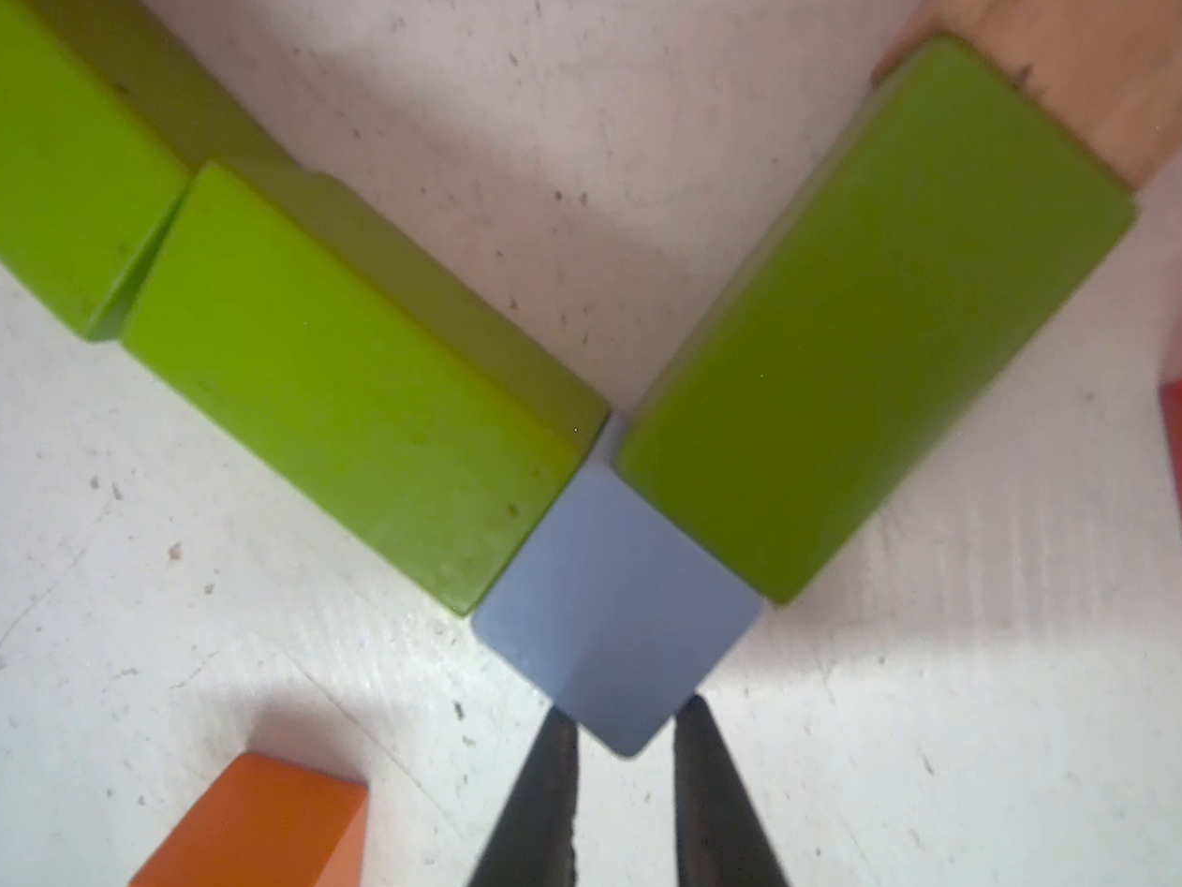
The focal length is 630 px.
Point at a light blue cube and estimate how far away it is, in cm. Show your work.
Pixel: (614, 600)
Endpoints: (543, 520), (714, 666)
Size in pixels = √((714 − 543)² + (666 − 520)²) = 225 px
True size ≈ 2.9 cm
Distance from the camera = focal length × true size ÷ size in pixels = 630 × 2.9 ÷ 225 = 8.1 cm
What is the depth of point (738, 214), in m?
0.101
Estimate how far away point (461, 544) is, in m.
0.087
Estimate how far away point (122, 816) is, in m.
0.144
